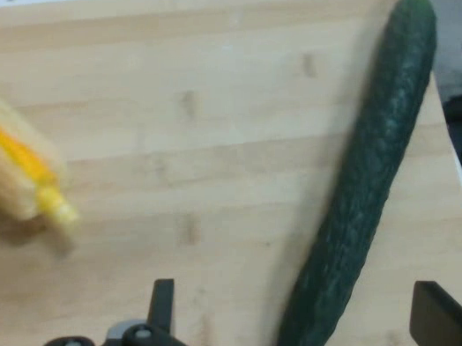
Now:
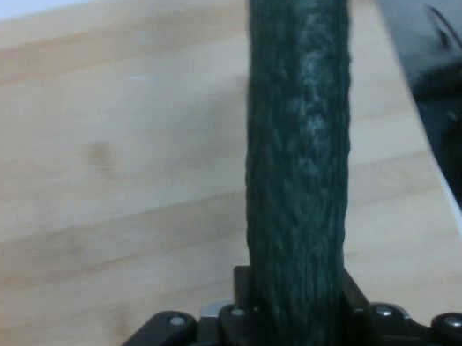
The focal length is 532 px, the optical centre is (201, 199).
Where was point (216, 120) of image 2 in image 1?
[281, 84]
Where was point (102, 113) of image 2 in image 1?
[192, 69]
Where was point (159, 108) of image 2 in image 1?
[237, 71]
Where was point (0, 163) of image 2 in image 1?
[109, 98]
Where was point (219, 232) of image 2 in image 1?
[275, 170]
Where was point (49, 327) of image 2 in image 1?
[135, 224]
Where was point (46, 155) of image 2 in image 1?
[145, 96]
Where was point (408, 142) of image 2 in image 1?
[434, 118]
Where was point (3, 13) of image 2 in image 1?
out of view
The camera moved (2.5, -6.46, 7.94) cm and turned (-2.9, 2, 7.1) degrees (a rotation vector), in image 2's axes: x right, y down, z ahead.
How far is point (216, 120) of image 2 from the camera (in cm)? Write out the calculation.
In image 1: (281, 84)
Lens distortion: small
Without the rotation = (281, 84) rotated by (2.9, -2, -7.1) degrees = (246, 48)
Disparity in y = 48 - 120 = -72 px
Pixels from centre = 48 - 199 = -151 px
Depth = (focal length · move down - pixels from centre · move ahead) / disparity = (532 · (-6.46) - (-151) · 7.94) / (-72) = (-3436.72 - (-1198.94)) / (-72) = -2237.78 / (-72) = 31.1 cm
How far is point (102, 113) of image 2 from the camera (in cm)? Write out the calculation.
In image 1: (192, 69)
Lens distortion: small
Without the rotation = (192, 69) rotated by (2.9, -2, -7.1) degrees = (155, 43)
Disparity in y = 43 - 113 = -70 px
Pixels from centre = 43 - 199 = -156 px
Depth = (focal length · move down - pixels from centre · move ahead) / disparity = (532 · (-6.46) - (-156) · 7.94) / (-70) = (-3436.72 - (-1238.64)) / (-70) = -2198.08 / (-70) = 31.4 cm
